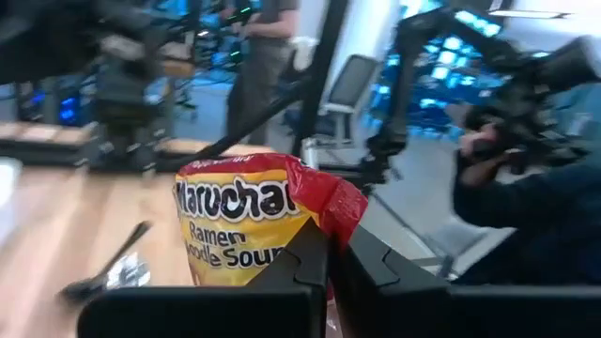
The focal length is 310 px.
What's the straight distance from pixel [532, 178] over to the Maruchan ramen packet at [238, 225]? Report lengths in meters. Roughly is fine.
0.81

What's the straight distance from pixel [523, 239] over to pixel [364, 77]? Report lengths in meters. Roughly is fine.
1.96

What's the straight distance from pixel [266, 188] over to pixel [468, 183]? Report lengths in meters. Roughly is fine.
0.74

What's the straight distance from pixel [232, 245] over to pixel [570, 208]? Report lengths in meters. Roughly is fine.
0.80

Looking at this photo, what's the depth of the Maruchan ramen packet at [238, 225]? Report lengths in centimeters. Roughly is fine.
11

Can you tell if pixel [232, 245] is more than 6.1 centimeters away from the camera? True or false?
true

